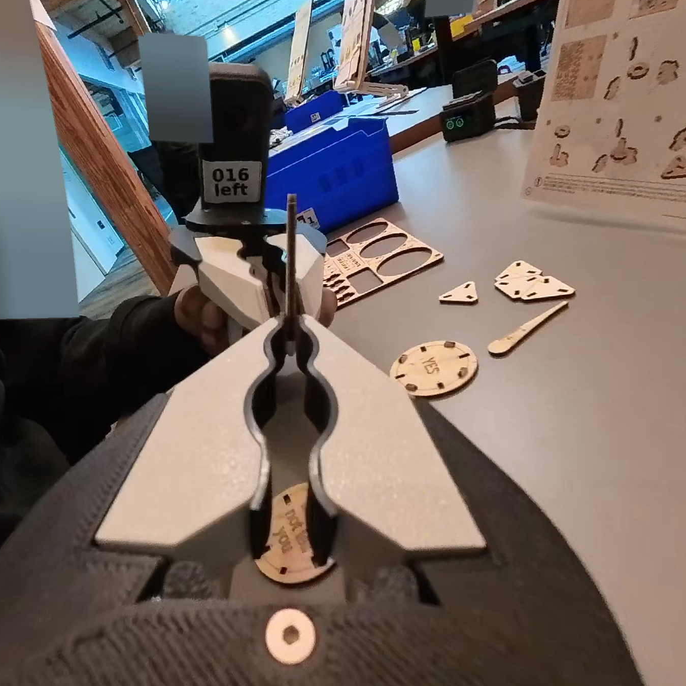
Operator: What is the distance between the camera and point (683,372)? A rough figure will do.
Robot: The camera is 21 cm from point (683,372).
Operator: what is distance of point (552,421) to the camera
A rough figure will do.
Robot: Maybe 21 cm.
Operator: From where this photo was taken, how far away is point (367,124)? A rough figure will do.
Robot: The camera is 61 cm from point (367,124).
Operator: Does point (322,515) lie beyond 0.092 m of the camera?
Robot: no
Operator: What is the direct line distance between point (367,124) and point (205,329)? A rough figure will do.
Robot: It's about 47 cm.
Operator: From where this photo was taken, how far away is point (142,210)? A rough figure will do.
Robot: 180 cm or so.
